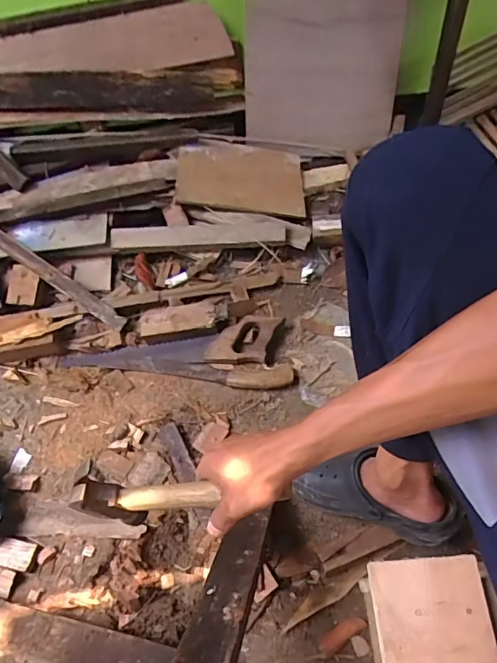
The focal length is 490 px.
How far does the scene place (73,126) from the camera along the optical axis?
3.541 feet

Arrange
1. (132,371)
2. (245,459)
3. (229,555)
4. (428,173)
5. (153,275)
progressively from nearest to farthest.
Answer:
(428,173), (245,459), (229,555), (132,371), (153,275)

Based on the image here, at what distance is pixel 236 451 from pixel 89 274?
72.6 cm

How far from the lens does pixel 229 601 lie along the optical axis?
512mm

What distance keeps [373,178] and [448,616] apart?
0.409m

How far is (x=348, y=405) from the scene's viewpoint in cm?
35.5

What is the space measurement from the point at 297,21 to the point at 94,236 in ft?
1.895

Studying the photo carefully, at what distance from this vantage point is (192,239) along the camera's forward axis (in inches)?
39.14

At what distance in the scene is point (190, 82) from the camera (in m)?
1.079

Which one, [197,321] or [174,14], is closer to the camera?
[197,321]

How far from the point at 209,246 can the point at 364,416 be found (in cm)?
70.2

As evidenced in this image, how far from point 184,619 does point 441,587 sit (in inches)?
15.69

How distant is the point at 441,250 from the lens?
356 mm

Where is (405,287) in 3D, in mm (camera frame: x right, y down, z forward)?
(119, -30, 373)

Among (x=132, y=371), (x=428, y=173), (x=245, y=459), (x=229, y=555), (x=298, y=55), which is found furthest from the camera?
(x=298, y=55)

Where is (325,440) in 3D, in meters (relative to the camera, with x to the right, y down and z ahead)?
(0.060, 0.086, 0.361)

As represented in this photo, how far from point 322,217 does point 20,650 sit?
3.049 feet

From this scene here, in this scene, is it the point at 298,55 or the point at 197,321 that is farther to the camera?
the point at 298,55

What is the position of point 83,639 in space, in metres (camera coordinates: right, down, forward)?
(-0.227, 0.426, 0.619)

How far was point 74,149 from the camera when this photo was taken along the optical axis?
1.076 meters

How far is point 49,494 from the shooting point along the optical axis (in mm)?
779

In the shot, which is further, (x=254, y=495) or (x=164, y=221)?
(x=164, y=221)

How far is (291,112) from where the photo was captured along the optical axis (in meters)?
1.254
